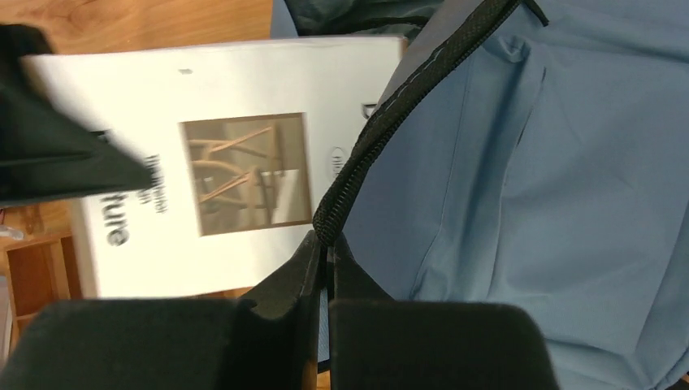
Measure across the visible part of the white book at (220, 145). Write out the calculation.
Actual size ≈ 15.2 cm
Edges: (214, 45), (230, 289)
Size in the image = sqrt((230 - 214)^2 + (289 - 45)^2) = 245 px
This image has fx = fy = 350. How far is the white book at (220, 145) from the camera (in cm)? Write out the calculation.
Depth = focal length * actual size / size in the image = 350 * 15.2 / 245 = 21.7 cm
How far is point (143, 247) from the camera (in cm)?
22.1
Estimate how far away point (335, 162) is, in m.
0.22
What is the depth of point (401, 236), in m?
0.35
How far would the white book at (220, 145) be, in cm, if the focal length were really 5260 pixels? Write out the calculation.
Depth = focal length * actual size / size in the image = 5260 * 15.2 / 245 = 326.3 cm
